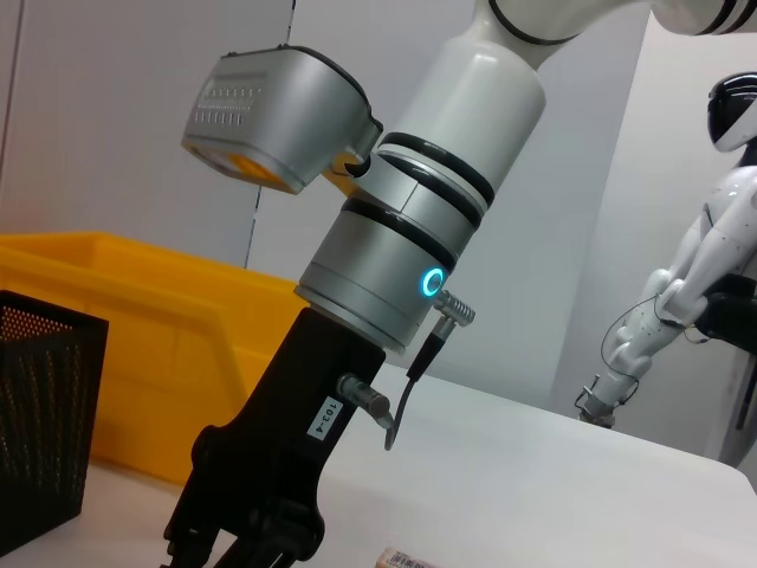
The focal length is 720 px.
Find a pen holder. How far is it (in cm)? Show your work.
Pixel: (41, 439)
Endpoints: (54, 305), (54, 528)
Apparent size = 528 − 305 = 223 px
True size ≈ 11.7 cm
Depth = focal length × true size / apparent size = 720 × 11.7 / 223 = 37.8 cm
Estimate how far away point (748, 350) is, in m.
1.914
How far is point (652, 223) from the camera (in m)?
2.421
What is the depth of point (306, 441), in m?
0.313
